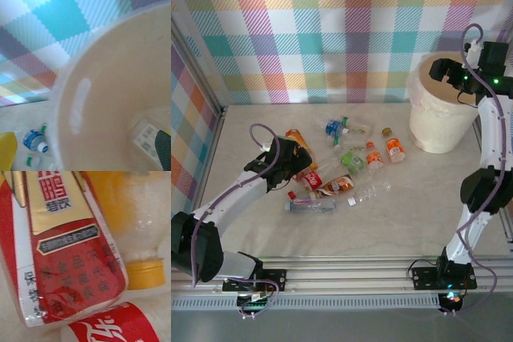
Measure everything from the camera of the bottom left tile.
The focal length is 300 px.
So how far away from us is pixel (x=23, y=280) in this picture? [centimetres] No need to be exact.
16 cm.
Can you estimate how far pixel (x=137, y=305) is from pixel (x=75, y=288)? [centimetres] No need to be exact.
6 cm.
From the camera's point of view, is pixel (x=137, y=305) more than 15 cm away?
Yes.
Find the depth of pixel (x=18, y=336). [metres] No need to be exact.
0.22 m.
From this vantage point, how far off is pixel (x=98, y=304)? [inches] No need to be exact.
7 in.
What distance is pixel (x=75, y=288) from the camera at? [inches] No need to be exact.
6 in.
